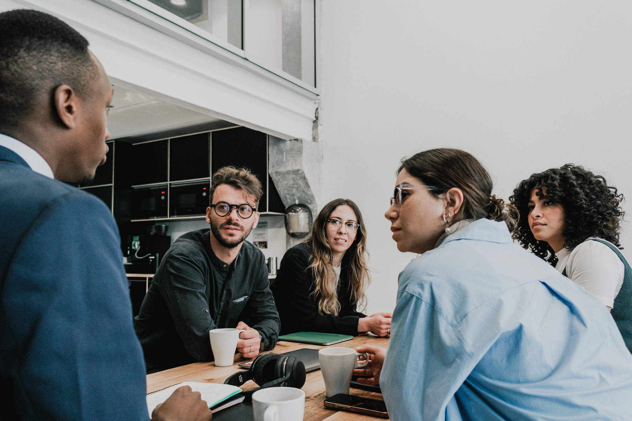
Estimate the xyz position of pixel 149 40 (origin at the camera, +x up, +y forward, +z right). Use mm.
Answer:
(1052, 2672, -1026)

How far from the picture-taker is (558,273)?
88 centimetres

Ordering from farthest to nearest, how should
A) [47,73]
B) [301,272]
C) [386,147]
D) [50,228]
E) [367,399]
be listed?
[386,147] > [301,272] > [367,399] > [47,73] > [50,228]

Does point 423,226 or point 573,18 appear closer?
point 423,226

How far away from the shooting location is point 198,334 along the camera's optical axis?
1477mm

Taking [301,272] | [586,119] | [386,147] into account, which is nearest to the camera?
[301,272]

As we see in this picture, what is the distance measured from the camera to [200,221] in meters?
5.44

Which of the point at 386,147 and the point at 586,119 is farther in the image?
the point at 386,147

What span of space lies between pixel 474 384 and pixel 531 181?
166cm

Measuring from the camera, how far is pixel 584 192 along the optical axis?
199 centimetres

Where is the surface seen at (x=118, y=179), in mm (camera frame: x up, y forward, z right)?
(383, 5398, -2462)

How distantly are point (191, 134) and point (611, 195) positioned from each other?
13.7ft

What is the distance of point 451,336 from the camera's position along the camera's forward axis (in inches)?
30.0

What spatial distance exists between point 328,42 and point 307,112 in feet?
2.52

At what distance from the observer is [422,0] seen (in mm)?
3857

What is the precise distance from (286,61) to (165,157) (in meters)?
2.13

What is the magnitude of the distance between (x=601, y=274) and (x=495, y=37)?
255 centimetres

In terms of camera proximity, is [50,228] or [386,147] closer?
[50,228]

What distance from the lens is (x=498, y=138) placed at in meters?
3.46

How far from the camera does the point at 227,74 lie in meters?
3.25

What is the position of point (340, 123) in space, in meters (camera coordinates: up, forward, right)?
(0.85, 4.24, 0.24)

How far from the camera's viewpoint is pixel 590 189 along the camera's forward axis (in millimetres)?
2004

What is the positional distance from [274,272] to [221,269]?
2.60 metres
